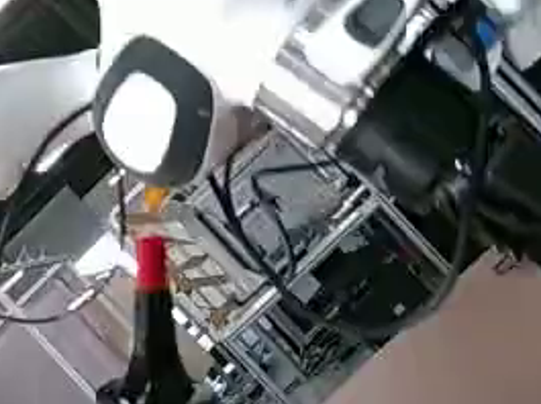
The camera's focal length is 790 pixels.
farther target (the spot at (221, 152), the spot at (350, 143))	The spot at (221, 152).
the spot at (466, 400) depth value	88.9 centimetres.
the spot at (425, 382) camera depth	104.4 centimetres.
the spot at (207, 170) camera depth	48.0 centimetres.
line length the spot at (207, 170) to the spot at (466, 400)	54.0 centimetres.
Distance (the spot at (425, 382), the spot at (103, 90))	71.2 centimetres.
